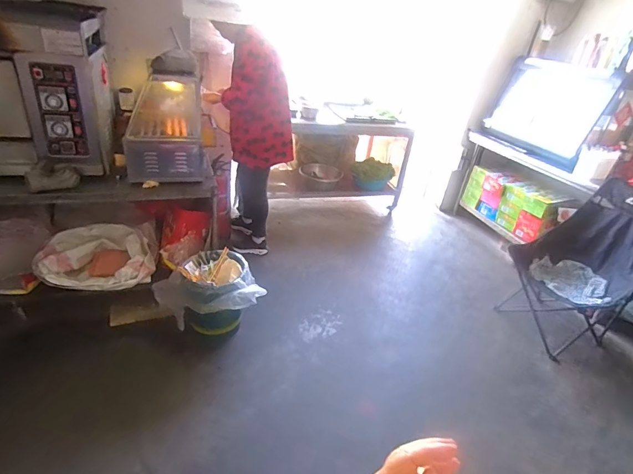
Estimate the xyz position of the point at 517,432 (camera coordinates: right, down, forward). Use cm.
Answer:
(81.7, 79.4, 151.9)

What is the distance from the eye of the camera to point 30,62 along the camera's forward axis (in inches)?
57.62

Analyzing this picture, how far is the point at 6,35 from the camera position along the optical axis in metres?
1.378

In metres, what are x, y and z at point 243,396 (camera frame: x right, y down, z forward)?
(-0.315, 0.685, 1.605)

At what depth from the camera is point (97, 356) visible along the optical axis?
6.072ft

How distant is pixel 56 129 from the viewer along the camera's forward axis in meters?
1.601

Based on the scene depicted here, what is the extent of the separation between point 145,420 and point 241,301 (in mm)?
680

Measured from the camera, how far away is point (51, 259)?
178.6cm

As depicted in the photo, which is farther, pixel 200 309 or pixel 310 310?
pixel 310 310

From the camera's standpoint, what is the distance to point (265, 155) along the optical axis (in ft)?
7.328

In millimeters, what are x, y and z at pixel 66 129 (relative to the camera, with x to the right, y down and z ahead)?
(-1088, -470, 1629)

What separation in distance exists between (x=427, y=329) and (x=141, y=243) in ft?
5.382

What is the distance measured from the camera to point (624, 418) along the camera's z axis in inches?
72.66

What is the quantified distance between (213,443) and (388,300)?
4.291 feet

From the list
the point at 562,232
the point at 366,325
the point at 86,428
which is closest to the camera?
the point at 86,428

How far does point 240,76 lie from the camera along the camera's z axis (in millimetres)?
2021

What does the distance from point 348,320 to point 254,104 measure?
1324mm

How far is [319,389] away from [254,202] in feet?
4.243

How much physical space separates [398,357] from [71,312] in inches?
64.69

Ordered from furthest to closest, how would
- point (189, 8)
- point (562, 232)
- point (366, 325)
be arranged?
point (562, 232)
point (366, 325)
point (189, 8)

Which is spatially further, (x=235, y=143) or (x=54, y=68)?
(x=235, y=143)

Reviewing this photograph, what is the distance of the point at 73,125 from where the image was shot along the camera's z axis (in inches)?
64.35

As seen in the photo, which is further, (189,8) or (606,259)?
(606,259)
